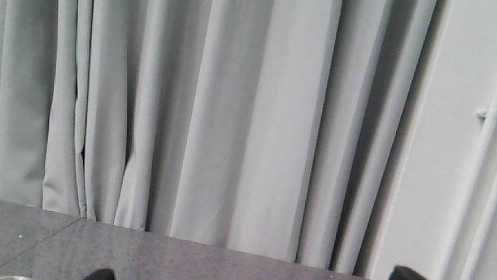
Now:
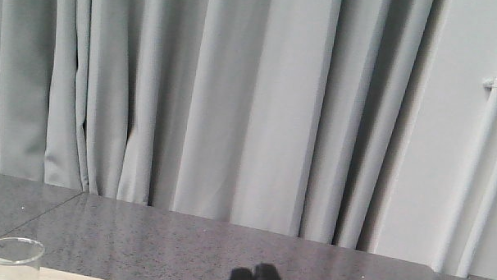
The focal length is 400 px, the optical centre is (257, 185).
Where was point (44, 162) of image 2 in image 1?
[43, 188]
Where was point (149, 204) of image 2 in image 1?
[147, 230]
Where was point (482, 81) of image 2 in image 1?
[476, 111]
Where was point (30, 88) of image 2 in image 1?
[30, 115]
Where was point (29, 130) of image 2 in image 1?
[28, 156]
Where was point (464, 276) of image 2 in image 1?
out of view
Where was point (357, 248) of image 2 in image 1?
[354, 273]
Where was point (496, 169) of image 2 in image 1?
[492, 195]
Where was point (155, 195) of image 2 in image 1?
[152, 221]
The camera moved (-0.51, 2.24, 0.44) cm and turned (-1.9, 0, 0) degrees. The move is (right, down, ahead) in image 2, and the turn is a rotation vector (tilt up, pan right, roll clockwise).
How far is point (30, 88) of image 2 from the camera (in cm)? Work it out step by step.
Same point in image 1: (30, 115)
Lens distortion: small
Without the rotation = (30, 115) rotated by (1.9, 0, 0) degrees = (29, 101)
Disparity in y = 101 - 88 = 13 px
Pixels from centre = 101 - 185 = -84 px
Depth = (focal length * move down - pixels from centre * move ahead) / disparity = (400 * 2.24 - (-84) * 0.44) / 13 = (896 - (-36.96)) / 13 = 932.96 / 13 = 71.8 cm
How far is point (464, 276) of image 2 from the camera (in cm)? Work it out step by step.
Same point in image 1: out of view, so can't triangulate
Estimated depth ≈ 75.4 cm
